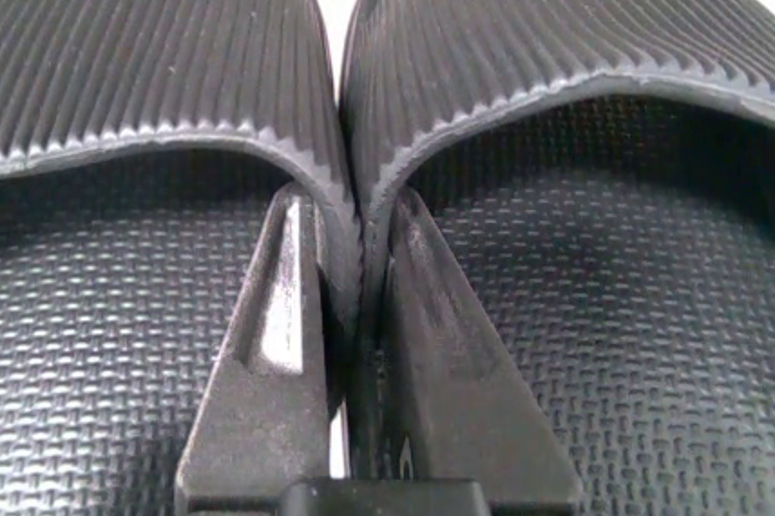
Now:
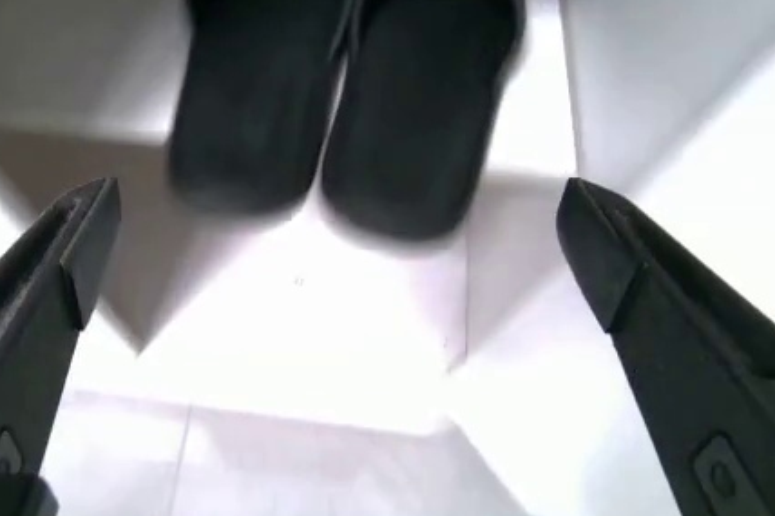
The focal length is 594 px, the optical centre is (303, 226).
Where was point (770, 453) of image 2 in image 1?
on the gripper
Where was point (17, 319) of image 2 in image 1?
on the gripper
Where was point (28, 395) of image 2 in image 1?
on the gripper
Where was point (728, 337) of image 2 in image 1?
on the gripper
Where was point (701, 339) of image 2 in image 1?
on the gripper
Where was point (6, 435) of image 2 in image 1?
on the gripper
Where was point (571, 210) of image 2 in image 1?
on the gripper
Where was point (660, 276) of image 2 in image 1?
on the gripper
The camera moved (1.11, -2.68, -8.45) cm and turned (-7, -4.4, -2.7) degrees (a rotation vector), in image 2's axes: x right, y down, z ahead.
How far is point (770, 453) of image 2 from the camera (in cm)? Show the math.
In image 1: it moves with the camera, so can't triangulate
Estimated depth ≈ 7.0 cm
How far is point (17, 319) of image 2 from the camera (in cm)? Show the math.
In image 1: it moves with the camera, so can't triangulate
Estimated depth ≈ 8.2 cm
